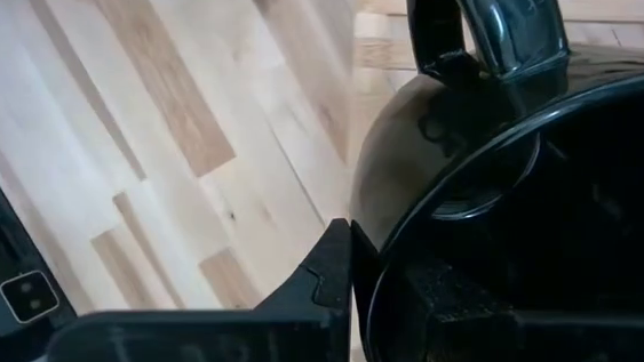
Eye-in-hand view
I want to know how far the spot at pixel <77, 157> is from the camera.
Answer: 380 mm.
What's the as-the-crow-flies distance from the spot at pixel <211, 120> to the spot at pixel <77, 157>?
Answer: 144 mm.
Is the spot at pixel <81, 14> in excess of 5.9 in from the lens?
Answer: Yes.
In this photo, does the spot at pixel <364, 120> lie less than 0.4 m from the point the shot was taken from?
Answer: Yes.
